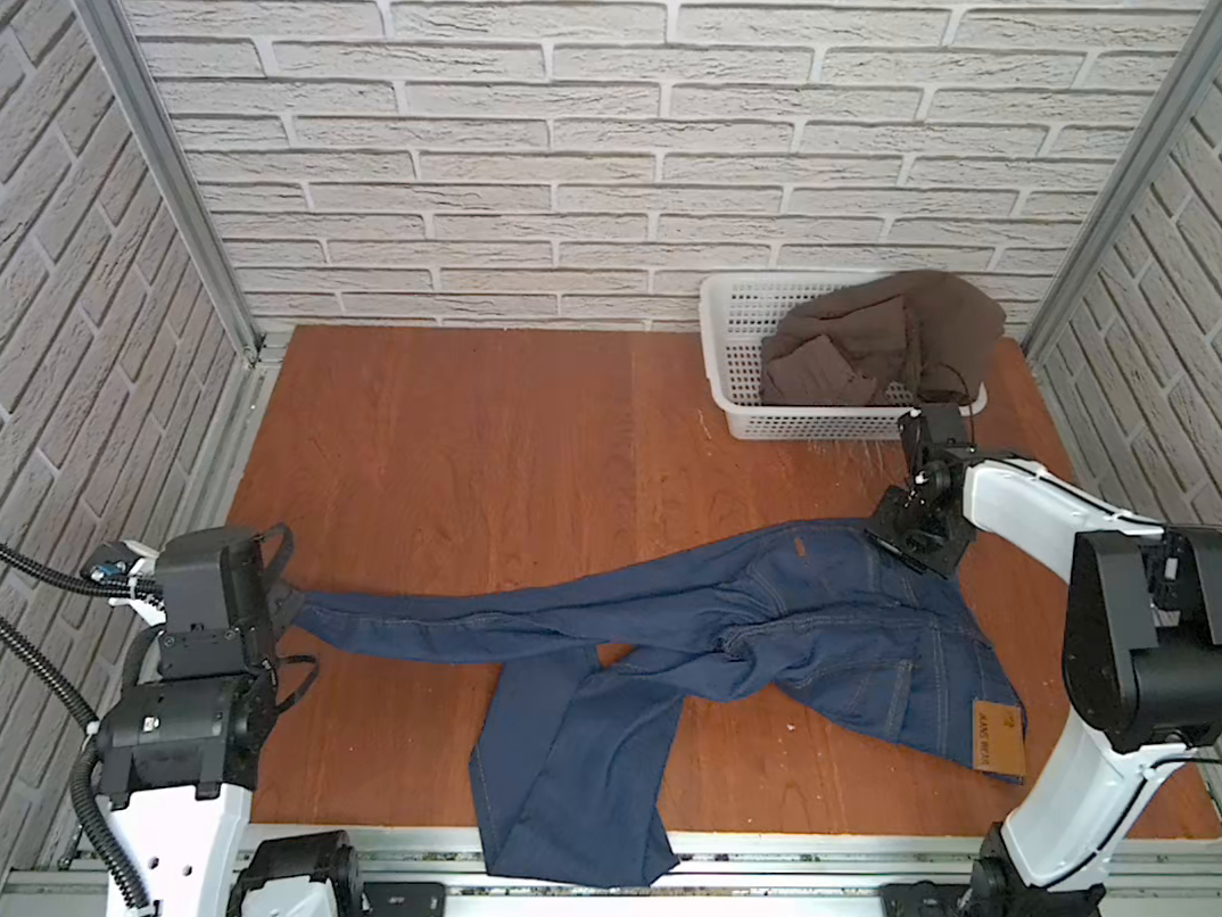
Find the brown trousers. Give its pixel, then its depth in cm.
(901, 337), 113.2 cm
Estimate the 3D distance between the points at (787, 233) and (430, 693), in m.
0.76
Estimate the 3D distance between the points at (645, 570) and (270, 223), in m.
0.69
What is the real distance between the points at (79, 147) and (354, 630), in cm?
59.1
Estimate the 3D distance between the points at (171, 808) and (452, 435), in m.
0.71
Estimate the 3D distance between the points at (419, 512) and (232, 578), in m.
0.53
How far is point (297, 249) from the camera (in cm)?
115.4
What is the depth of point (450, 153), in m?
1.05
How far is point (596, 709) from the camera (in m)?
0.87
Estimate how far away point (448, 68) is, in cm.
95.6
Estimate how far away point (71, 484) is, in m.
0.86
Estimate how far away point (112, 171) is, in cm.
93.1
